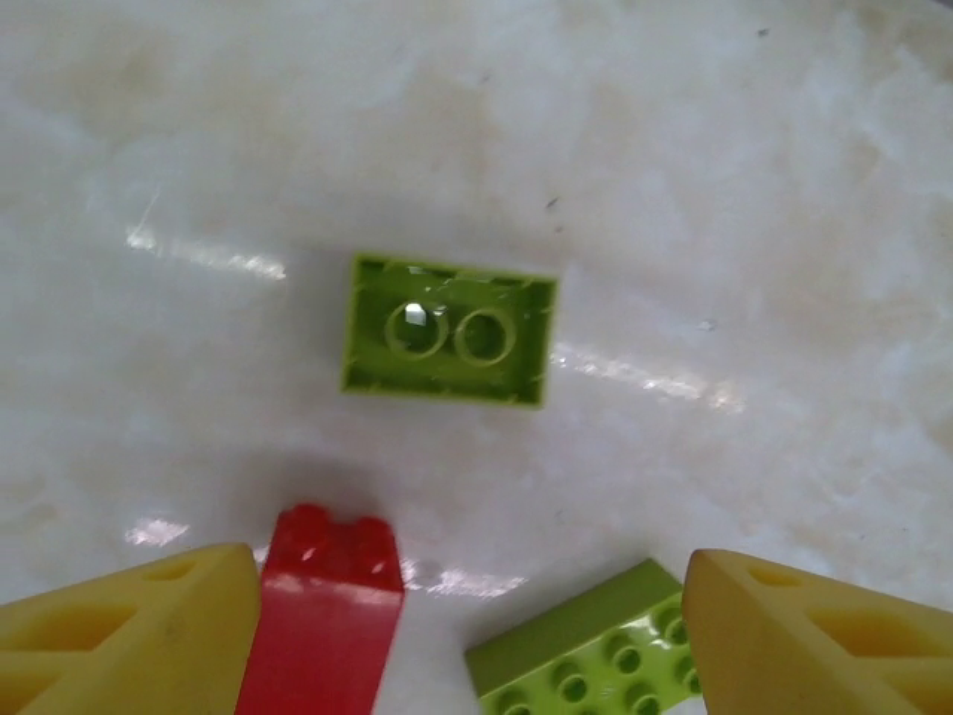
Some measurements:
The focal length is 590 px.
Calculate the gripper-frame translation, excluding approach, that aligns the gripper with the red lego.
Left: 3.0 cm and down: 2.6 cm.
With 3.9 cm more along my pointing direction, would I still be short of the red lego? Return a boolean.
False
